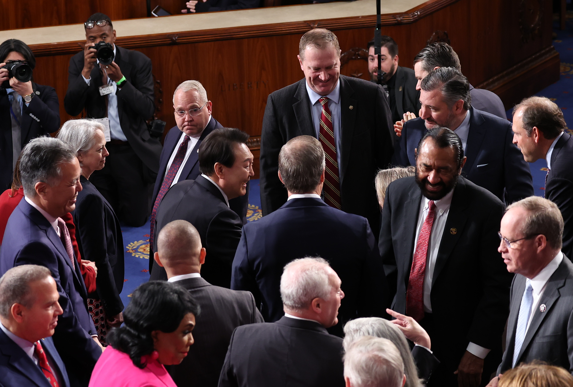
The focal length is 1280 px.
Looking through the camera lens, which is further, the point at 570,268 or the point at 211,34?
the point at 211,34

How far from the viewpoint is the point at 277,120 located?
23.4 feet

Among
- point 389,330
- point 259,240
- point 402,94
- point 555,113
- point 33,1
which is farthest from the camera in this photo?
point 33,1

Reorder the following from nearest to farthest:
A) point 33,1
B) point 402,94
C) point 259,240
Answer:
point 259,240
point 402,94
point 33,1

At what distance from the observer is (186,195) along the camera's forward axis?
236 inches

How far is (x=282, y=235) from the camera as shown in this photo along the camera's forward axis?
16.7ft

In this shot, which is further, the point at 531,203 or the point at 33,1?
the point at 33,1

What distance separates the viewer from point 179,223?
4.88 m

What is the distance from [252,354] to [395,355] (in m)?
0.68

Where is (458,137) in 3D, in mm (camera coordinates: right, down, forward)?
(715, -233, 5344)

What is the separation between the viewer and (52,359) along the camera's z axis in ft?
15.8

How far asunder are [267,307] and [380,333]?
1320 mm

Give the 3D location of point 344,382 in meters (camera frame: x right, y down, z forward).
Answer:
(0.18, 0.60, 4.04)

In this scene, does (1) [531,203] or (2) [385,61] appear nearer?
(1) [531,203]

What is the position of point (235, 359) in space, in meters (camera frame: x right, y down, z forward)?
(-0.17, 0.54, 4.20)

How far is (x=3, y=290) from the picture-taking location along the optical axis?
4312 mm

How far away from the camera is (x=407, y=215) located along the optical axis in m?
5.64

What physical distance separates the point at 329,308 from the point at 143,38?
752 centimetres

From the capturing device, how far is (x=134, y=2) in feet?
45.2

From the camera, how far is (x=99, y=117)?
10.6 m

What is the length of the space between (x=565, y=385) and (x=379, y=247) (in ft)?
7.78

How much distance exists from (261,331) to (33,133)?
5.62 metres

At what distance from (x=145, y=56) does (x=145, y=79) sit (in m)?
0.22
